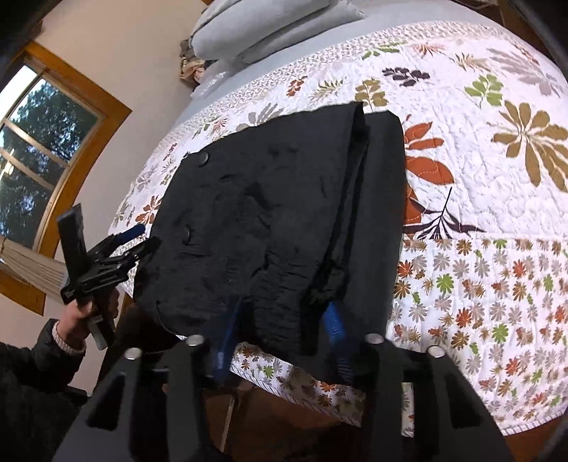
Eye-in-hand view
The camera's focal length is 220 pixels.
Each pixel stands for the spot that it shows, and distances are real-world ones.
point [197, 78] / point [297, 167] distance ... 202.4 cm.
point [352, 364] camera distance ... 6.7 cm.
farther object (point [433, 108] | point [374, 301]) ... Point [433, 108].
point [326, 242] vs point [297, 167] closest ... Point [326, 242].
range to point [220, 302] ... 15.1 cm.
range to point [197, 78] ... 141.8 cm.
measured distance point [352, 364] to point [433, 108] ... 26.4 cm.
